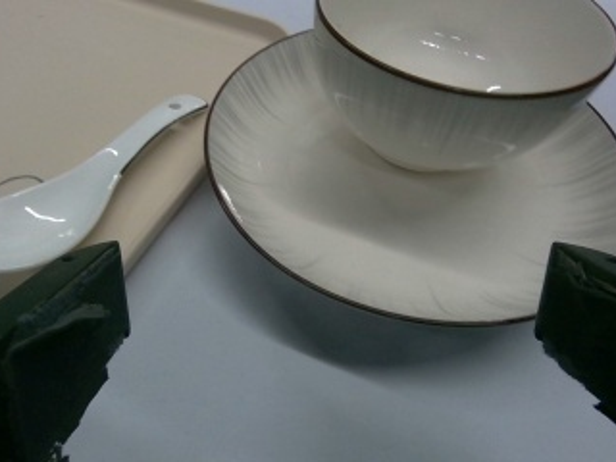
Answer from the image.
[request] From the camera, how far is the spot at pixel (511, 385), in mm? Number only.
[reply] 157
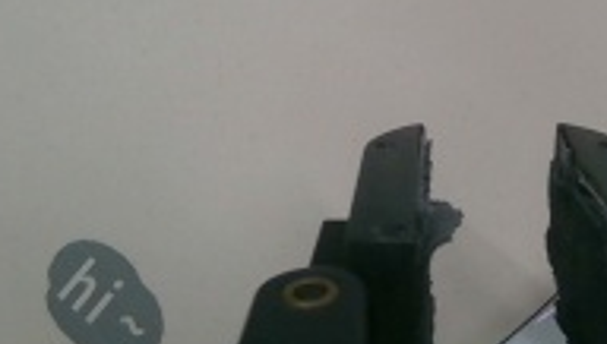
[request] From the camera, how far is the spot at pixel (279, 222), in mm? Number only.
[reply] 152
